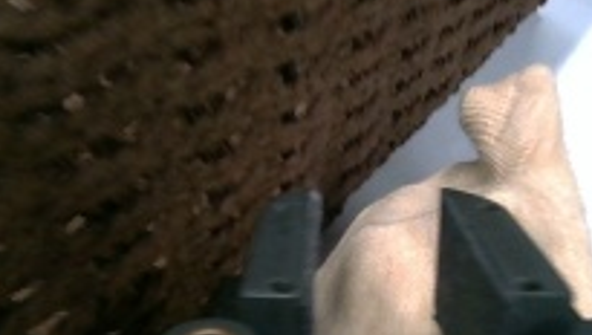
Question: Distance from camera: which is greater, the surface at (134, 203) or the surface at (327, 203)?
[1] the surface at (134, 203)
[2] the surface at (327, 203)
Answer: [2] the surface at (327, 203)

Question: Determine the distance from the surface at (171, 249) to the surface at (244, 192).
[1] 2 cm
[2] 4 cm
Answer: [1] 2 cm

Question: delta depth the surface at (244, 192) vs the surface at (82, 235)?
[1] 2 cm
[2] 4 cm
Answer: [2] 4 cm

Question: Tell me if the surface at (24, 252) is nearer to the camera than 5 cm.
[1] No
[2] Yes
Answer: [1] No

